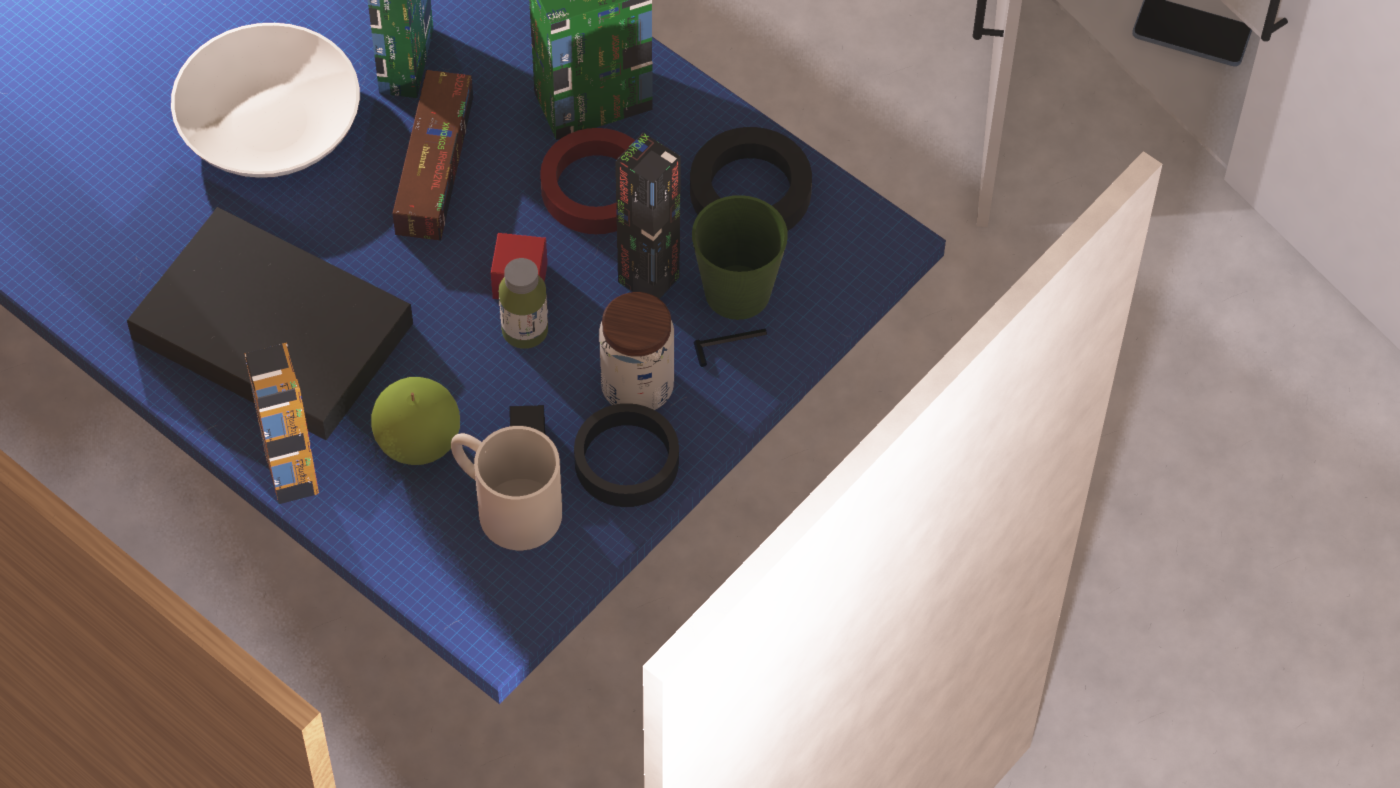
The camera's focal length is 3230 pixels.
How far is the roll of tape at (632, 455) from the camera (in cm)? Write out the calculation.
Physical size ≈ 9.2 cm
Opposite edges: (574, 455), (678, 455)
Size in the image = 678 − 574 = 104 px
Distance = focal length × physical size / size in the image = 3230 × 9.2 / 104 = 285.7 cm
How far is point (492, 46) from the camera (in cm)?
313.0
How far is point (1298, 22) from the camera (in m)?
3.761
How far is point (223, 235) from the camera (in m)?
2.971
